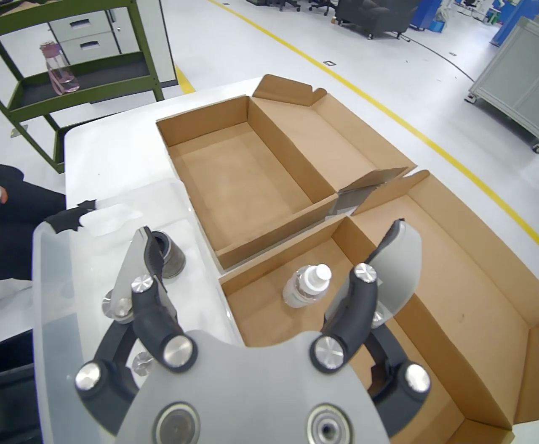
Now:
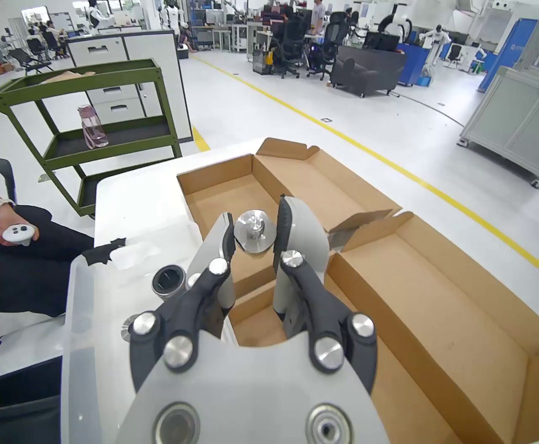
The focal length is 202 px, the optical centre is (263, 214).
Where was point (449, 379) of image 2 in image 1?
[459, 353]
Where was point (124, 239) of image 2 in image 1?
[93, 202]
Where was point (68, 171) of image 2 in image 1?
[38, 122]
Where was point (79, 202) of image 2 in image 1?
[55, 158]
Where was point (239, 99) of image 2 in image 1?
[229, 34]
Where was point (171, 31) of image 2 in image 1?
out of view
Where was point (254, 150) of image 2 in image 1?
[250, 91]
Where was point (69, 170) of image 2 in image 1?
[39, 121]
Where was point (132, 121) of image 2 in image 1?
[105, 60]
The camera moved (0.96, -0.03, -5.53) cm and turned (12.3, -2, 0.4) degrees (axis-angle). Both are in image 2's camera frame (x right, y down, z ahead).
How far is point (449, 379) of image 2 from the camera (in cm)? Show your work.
Match in image 1: (459, 353)
Lens distortion: too large to triangulate
Depth ~ 21.9 cm
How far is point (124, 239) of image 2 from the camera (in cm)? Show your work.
Match in image 1: (93, 202)
Lens distortion: too large to triangulate
Depth ~ 31.8 cm
